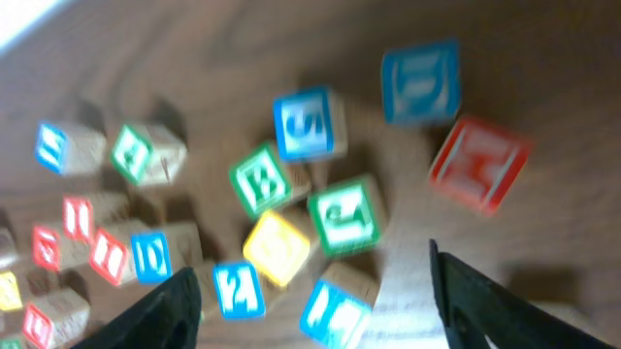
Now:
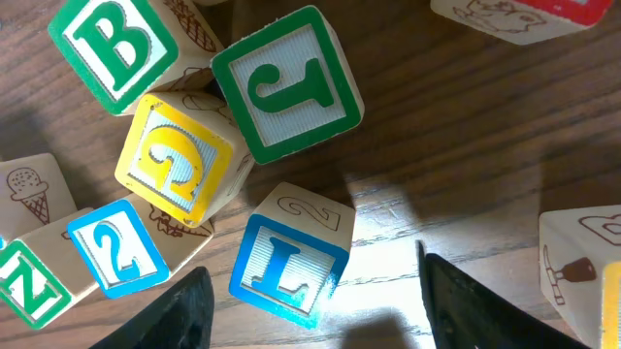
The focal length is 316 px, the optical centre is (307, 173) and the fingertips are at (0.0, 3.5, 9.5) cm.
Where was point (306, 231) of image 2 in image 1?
[347, 294]
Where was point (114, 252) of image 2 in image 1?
[236, 291]
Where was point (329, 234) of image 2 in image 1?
[361, 297]
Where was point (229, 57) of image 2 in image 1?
[317, 199]
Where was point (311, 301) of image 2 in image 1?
[347, 339]
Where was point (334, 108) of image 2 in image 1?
[368, 227]
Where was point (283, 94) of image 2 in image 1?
[343, 217]
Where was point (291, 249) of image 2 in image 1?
[338, 304]
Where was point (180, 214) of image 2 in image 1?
[277, 278]
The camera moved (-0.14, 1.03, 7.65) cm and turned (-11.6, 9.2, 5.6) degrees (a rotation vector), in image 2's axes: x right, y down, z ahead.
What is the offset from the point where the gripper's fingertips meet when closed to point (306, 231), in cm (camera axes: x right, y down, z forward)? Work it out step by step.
Same point in image 1: (347, 294)
Lens distortion: small
Without the rotation = (347, 294) rotated by (11.6, -9.2, -5.6) degrees = (303, 223)
Parallax in y = 223 − 231 = -8 px, too small to triangulate
Depth by eye ≈ 8.7 cm
Right of the camera = (x − centre x) × depth ÷ focal length = (306 − 307) × 8.7 ÷ 316 = 0.0 cm
Down from the camera = (y − centre y) × depth ÷ focal length = (231 − 173) × 8.7 ÷ 316 = 1.6 cm
From the fingertips = (right, down, depth) − fingertips = (0.0, 1.6, 8.7) − (0.0, 3.5, 9.5) = (0.0, -1.9, -0.8) cm
Is that point where the fingertips would close? no
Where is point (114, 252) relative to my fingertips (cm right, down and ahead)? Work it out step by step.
Same point in image 1: (236, 291)
Lens distortion: small
Without the rotation = (236, 291) rotated by (11.6, -9.2, -5.6) degrees = (195, 235)
Parallax in x = 195 − 114 = 81 px
Pixels from centre = 195 − 307 = -112 px
Depth = (focal length × move right − pixels from centre × move ahead) ÷ parallax = (316 × (-0.14) − (-112) × 7.65) ÷ 81 = (-44.24 − (-856.8)) ÷ 81 = 812.56 ÷ 81 = 10.0 cm
Right of the camera = (x − centre x) × depth ÷ focal length = (114 − 307) × 10.0 ÷ 316 = -6.1 cm
Down from the camera = (y − centre y) × depth ÷ focal length = (252 − 173) × 10.0 ÷ 316 = 2.5 cm
From the fingertips = (right, down, depth) − fingertips = (-6.1, 2.5, 10.0) − (0.0, 3.5, 9.5) = (-6.1, -1.0, 0.5) cm
Is that point where the fingertips would close? no
